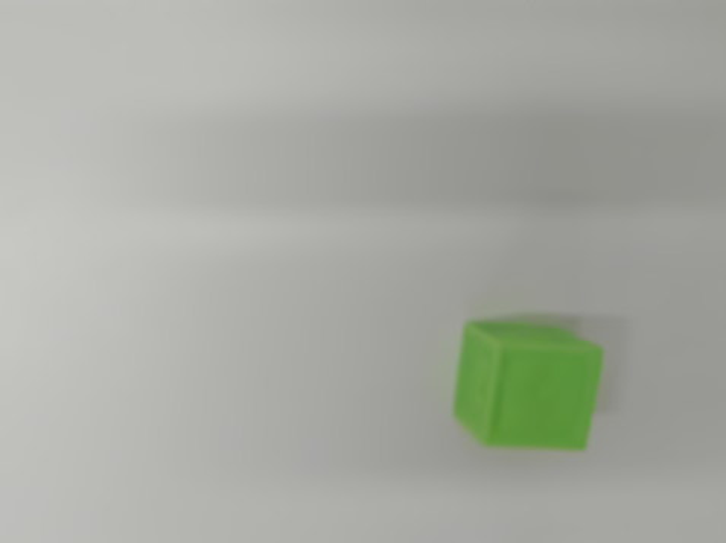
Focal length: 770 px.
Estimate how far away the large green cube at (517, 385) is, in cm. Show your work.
True size ≈ 7.0 cm
Endpoints: (459, 379), (595, 394)
Apparent size = √((595 - 459)² + (394 - 379)²) = 137 px
Depth = focal length · true size / apparent size = 770 · 7.0 / 137 = 39.3 cm
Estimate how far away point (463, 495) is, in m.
0.459
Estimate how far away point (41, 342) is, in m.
0.433
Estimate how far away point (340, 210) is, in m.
0.420
